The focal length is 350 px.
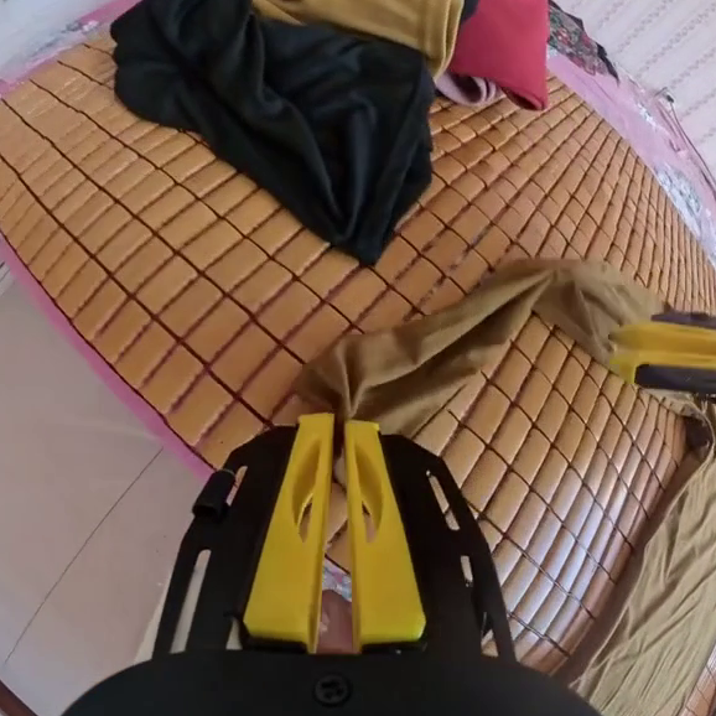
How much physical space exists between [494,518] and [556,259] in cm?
23.3

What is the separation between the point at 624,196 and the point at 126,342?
61.5cm

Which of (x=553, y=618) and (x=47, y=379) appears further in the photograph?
(x=47, y=379)

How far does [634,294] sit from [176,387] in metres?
0.432

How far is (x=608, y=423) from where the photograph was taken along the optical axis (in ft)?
0.860

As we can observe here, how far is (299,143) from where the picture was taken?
0.738ft

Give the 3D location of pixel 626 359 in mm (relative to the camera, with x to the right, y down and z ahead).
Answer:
(238, -8, 259)

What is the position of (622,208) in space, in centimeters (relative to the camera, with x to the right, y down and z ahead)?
(36.4, -22.2, 38.7)

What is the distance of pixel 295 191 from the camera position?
22.7 centimetres

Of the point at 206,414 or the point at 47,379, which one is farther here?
the point at 47,379

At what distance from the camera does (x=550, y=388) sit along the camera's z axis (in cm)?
24.9

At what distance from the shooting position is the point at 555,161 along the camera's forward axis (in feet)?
1.166

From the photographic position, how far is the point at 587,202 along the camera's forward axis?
0.349 m

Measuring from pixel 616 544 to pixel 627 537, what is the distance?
0.065 ft

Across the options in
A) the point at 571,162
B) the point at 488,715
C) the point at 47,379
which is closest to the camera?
the point at 488,715

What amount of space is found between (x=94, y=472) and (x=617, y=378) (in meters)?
0.862

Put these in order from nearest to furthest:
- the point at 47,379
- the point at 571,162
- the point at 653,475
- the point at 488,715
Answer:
the point at 488,715 < the point at 653,475 < the point at 571,162 < the point at 47,379

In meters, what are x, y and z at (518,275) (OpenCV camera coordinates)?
(0.124, -0.067, 0.255)

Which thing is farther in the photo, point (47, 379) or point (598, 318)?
point (47, 379)

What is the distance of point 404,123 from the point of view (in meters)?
0.247

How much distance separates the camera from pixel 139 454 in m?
0.603

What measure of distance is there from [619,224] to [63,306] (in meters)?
0.571

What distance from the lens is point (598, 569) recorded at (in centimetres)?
22.1
